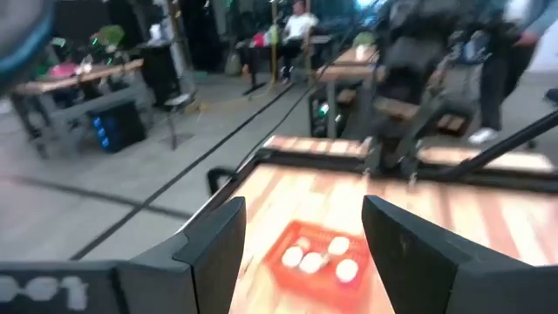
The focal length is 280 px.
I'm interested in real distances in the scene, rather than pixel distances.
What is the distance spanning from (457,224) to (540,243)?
122mm

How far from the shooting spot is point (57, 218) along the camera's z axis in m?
2.168

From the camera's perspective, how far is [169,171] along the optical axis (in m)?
2.660

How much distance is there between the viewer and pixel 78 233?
1.977 m

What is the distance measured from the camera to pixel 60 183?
2.658 metres

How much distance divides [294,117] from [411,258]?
3.523 meters

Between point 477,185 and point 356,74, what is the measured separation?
4.336ft

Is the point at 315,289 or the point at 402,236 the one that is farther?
the point at 315,289

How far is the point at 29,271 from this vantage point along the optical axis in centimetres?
3.6

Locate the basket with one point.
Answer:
[318,256]

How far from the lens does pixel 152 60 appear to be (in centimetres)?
363.2

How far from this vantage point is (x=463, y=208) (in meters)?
0.577

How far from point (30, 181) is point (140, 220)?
164.6 centimetres

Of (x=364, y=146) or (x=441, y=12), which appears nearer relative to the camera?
(x=441, y=12)

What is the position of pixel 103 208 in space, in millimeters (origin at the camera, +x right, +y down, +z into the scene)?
(-1404, 391, 2212)

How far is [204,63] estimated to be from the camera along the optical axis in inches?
213.17

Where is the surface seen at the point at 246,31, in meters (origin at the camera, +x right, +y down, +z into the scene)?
(-0.584, -2.147, 4.734)

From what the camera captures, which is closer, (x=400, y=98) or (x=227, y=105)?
(x=400, y=98)
